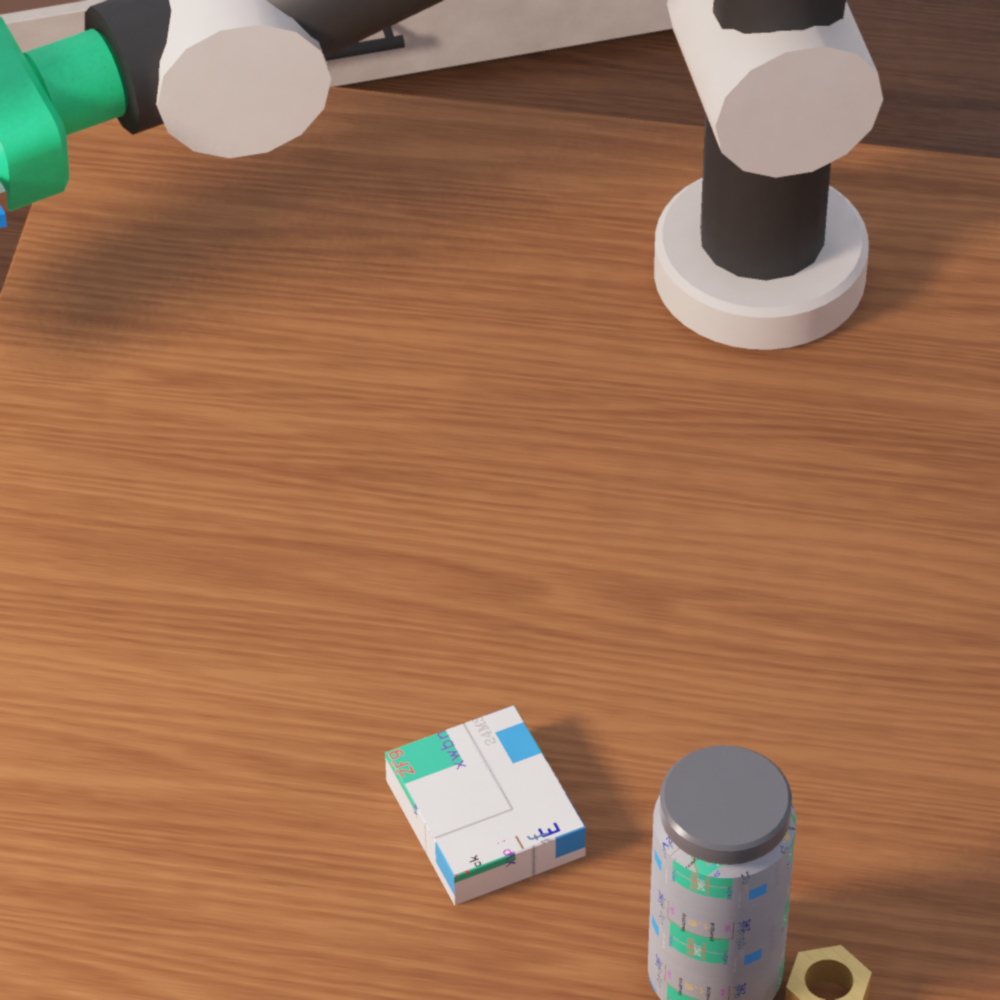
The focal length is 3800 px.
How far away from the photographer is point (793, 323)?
87.36 inches

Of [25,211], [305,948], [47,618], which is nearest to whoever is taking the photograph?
[305,948]

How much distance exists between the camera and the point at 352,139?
2358mm

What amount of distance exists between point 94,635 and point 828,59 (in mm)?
513

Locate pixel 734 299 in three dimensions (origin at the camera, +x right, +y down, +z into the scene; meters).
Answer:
(0.137, -0.117, 2.216)

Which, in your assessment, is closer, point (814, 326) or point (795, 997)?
point (795, 997)

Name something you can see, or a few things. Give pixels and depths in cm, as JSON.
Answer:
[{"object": "jar", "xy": [721, 877], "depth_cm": 182.7}]

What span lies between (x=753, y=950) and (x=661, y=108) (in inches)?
58.29

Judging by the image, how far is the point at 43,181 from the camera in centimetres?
205.2

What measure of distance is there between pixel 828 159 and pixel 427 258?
0.909ft

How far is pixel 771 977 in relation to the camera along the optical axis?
6.275 feet

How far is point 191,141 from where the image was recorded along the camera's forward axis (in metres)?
2.095

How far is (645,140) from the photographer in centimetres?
235.6

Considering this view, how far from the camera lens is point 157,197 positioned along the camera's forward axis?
232.6 centimetres

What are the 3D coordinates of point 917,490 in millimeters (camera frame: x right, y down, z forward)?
(238, -5, 2165)

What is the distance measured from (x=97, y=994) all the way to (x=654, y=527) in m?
0.429

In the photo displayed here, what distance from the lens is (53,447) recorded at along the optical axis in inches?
86.27

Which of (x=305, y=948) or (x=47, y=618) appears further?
(x=47, y=618)
